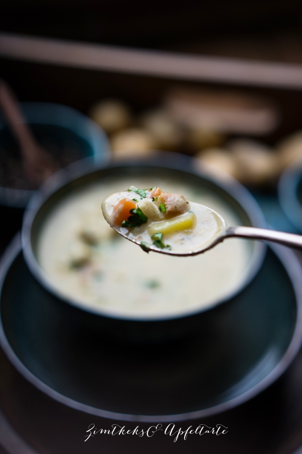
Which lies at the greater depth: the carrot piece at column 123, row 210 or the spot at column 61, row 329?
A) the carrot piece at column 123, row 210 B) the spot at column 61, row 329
B) the spot at column 61, row 329
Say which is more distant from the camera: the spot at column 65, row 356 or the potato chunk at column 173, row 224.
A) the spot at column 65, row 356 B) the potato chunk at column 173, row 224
A) the spot at column 65, row 356
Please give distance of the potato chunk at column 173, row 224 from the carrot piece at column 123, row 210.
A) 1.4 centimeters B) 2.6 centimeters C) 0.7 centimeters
B) 2.6 centimeters
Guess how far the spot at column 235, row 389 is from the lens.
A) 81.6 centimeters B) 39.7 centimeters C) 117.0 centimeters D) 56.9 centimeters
B) 39.7 centimeters
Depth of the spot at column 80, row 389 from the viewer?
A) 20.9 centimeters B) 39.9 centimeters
B) 39.9 centimeters
